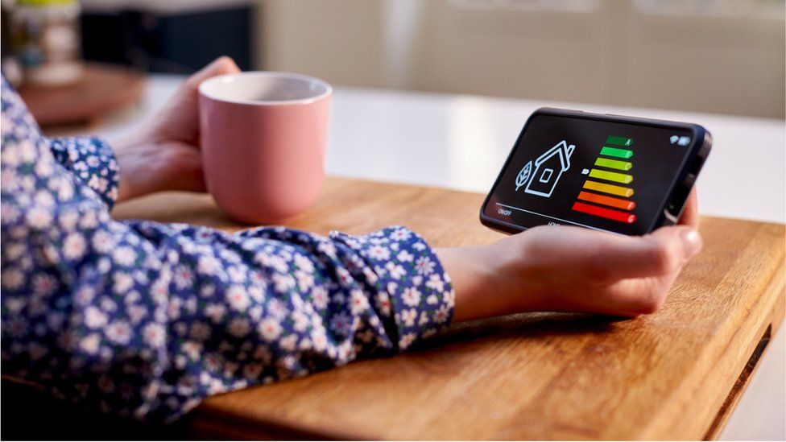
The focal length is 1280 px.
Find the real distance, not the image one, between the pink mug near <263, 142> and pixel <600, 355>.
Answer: 30.2 cm
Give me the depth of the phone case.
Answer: 74.8 cm
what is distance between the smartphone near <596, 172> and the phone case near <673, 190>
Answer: 6.2 cm
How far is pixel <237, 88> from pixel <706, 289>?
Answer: 38.4 cm
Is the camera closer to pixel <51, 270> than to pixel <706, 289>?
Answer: yep
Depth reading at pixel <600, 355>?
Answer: 73.5 cm
